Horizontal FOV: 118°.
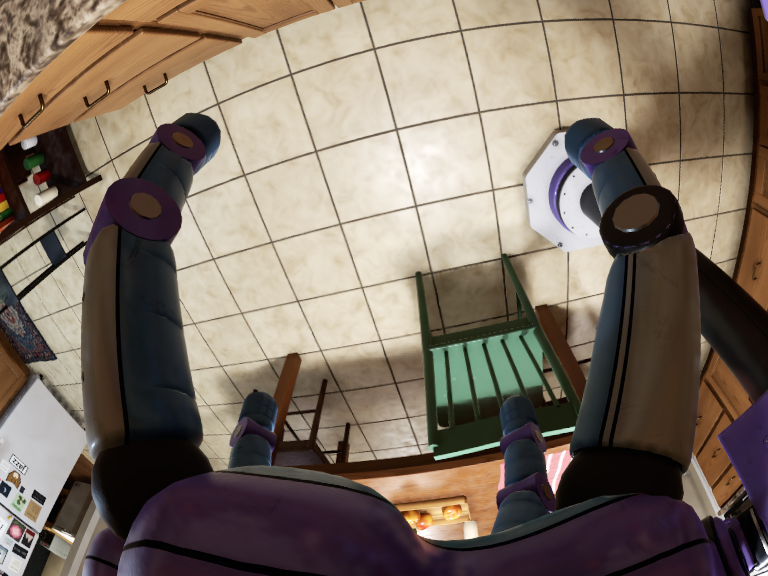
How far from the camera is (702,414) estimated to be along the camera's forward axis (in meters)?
1.754

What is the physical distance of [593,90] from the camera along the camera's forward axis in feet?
3.649

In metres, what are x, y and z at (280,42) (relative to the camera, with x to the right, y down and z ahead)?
(-0.362, -0.858, 1.077)

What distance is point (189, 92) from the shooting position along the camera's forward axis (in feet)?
3.796

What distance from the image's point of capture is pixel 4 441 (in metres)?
1.563

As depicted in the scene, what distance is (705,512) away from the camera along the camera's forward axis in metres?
2.185

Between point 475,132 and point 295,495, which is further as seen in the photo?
point 475,132

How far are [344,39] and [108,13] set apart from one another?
3.001ft

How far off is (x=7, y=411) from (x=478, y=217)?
140.41 inches

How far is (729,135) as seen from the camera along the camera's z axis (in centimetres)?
110.4

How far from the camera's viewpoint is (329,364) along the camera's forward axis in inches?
73.16

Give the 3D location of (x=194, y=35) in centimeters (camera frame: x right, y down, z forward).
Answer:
(-46.2, -61.5, 68.3)

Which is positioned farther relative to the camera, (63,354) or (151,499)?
(63,354)

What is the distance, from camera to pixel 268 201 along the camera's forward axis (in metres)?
1.403

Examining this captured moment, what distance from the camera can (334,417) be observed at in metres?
2.094

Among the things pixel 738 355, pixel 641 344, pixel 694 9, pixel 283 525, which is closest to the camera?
pixel 283 525

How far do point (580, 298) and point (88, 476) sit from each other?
540.1 cm

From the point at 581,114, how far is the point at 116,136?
74.75 inches

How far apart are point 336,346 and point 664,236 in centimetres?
177.6

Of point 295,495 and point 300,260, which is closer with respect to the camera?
point 295,495

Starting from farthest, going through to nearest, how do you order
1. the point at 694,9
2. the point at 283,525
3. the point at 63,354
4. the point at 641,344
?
the point at 63,354
the point at 694,9
the point at 641,344
the point at 283,525

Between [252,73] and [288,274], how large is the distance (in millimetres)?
843

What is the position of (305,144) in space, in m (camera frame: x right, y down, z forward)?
(-0.288, -0.526, 1.282)
